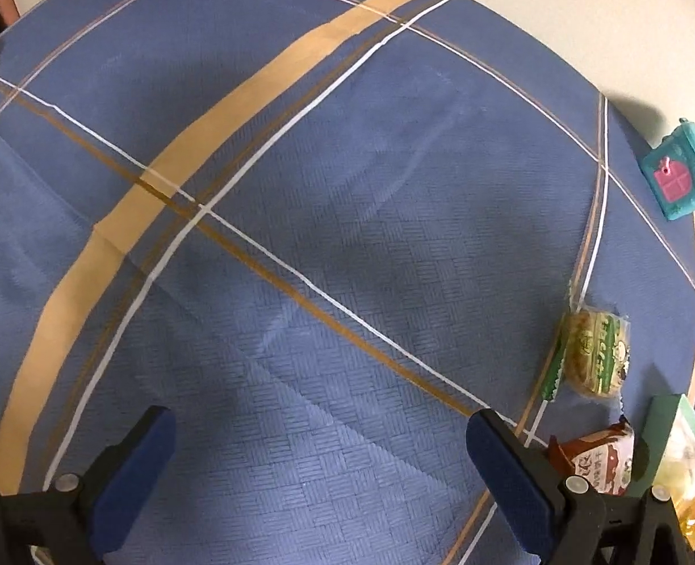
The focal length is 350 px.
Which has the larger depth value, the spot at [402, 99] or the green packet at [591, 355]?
the spot at [402, 99]
